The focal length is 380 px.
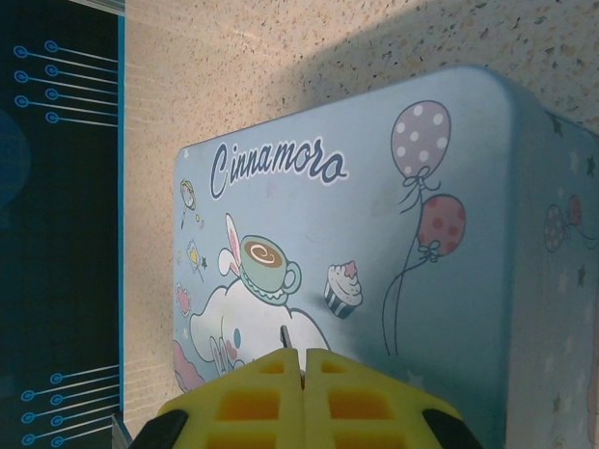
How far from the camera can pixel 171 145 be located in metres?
0.42

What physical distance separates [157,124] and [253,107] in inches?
8.91

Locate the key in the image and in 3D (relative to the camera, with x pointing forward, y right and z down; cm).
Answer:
[285,336], at (12.0, -0.5, 3.6)

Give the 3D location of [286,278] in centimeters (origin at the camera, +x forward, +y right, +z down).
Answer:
(11.8, -0.4, 1.7)

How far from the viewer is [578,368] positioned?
0.10 metres

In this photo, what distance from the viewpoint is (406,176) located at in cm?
8.4

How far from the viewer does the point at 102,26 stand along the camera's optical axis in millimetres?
631

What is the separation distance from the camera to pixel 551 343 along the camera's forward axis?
0.276 ft

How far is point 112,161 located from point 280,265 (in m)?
0.63

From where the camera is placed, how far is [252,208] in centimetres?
13.4

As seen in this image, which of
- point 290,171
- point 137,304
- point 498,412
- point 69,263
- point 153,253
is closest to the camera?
point 498,412

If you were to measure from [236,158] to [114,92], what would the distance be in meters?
0.62

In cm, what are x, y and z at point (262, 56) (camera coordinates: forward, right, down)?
(27.2, -2.6, -12.1)

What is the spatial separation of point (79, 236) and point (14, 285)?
11.6cm

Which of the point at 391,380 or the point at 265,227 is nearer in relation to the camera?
the point at 391,380

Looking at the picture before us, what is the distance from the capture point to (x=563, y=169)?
0.279ft

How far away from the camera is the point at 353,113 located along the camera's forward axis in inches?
3.83

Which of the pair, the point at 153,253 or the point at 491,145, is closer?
the point at 491,145
